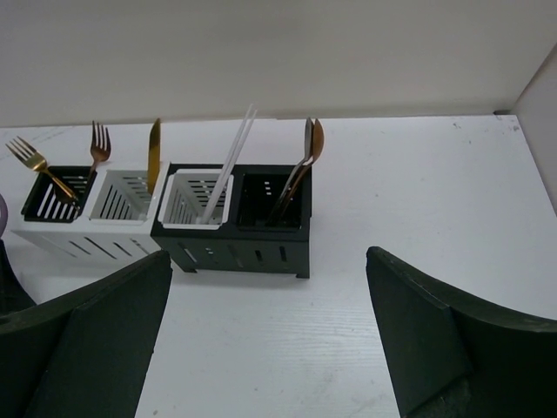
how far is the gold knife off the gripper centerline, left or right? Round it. 16 cm left
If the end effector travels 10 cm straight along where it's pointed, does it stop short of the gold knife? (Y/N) Y
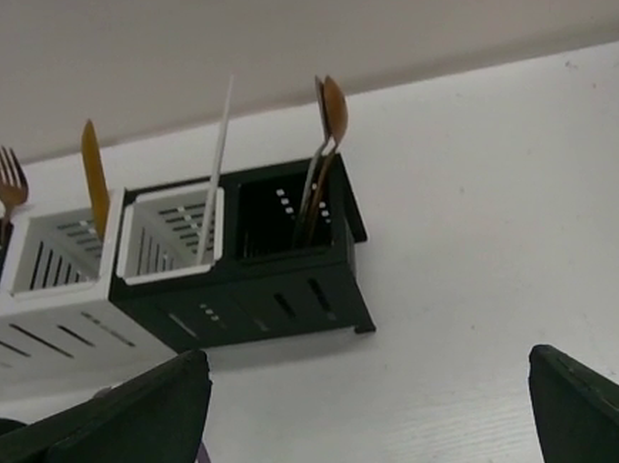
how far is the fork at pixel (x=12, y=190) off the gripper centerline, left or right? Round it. 30 cm left
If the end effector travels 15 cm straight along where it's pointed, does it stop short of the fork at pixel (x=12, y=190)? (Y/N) Y
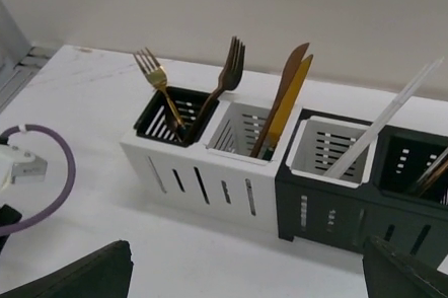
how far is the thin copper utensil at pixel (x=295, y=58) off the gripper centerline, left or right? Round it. 4 cm right
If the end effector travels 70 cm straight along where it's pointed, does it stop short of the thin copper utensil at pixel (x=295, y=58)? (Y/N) N
